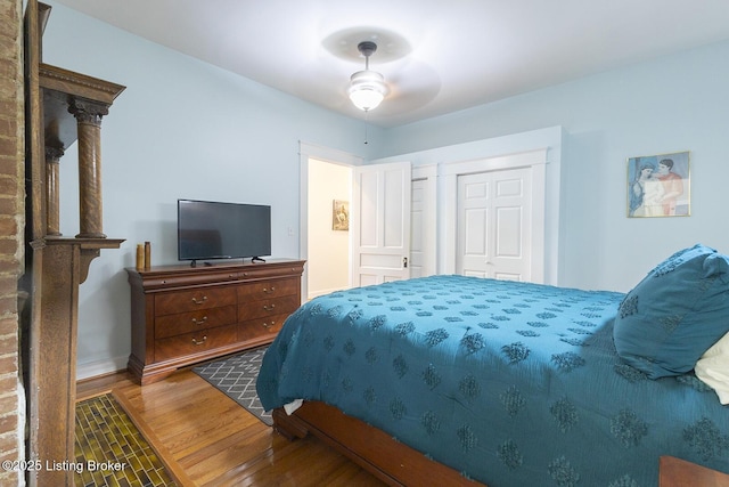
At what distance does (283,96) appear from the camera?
12.8ft

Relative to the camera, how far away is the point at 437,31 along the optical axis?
2.67m

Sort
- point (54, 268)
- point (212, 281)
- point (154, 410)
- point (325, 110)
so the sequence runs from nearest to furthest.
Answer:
1. point (54, 268)
2. point (154, 410)
3. point (212, 281)
4. point (325, 110)

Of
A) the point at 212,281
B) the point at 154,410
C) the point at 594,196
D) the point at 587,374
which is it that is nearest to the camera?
the point at 587,374

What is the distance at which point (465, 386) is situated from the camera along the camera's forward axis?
119cm

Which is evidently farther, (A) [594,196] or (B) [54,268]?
(A) [594,196]

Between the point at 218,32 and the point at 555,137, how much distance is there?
3.30 m

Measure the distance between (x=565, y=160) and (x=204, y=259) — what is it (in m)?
3.79

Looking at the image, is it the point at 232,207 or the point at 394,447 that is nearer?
the point at 394,447

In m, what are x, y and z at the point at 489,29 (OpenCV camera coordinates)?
(0.99, -1.70, 2.65)

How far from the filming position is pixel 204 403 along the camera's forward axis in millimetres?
2281

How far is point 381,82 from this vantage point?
117 inches

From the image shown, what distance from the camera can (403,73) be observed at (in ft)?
11.1

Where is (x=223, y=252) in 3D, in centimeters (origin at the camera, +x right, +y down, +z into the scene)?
(-134, 9, 318)

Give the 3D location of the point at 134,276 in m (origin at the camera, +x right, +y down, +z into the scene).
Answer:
(-1.82, 0.26, 2.64)

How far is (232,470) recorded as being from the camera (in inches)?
65.1

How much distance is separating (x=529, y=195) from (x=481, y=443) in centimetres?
309

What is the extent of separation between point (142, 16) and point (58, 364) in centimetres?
259

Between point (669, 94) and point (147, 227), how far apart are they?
4.87 m

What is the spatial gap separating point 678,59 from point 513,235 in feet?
6.84

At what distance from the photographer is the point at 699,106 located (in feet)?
9.62

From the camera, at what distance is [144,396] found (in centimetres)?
237

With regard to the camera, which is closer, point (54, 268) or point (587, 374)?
point (587, 374)
